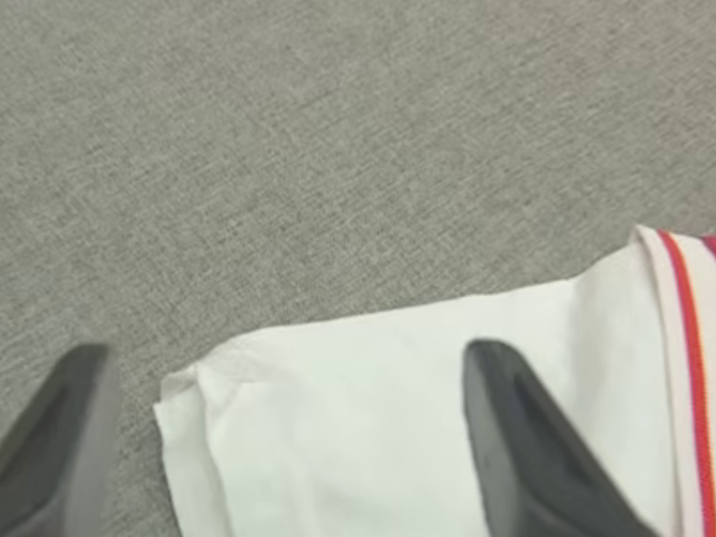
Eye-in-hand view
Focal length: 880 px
Camera-to-surface at 550,170 range?
Approximately 23.6cm
is the camera less than 10cm away from the surface at 715,111
Reply YES or NO.
NO
What's the camera depth reading for the surface at 328,494?
Approximately 17.4cm
Need to know the nearer one: the surface at 636,185 or the surface at 636,346.
The surface at 636,346
How far is the surface at 550,170 from the surface at 571,480?
Approximately 16.3cm
dist the surface at 715,111 to the surface at 616,51?
Approximately 3.2cm
In terms of distance from the camera, does the surface at 616,51 exceed the surface at 571,480? Reply YES or NO.
YES
